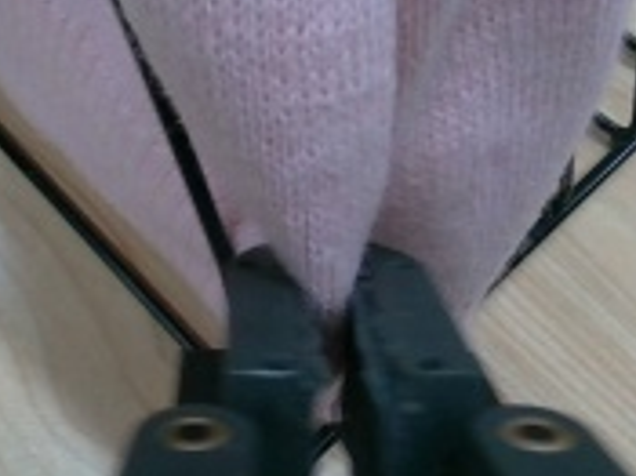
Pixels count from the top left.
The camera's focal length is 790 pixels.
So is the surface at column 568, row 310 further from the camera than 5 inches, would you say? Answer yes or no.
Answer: yes
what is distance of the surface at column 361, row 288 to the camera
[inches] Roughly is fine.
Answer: It's 4 inches away.
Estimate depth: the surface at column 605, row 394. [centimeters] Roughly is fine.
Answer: 19 centimeters from the camera.
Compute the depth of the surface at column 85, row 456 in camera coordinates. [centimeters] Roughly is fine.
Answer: About 16 centimeters from the camera.
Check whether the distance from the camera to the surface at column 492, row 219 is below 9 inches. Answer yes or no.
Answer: yes
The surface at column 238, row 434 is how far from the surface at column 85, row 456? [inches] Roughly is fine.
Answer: Looks like 4 inches.
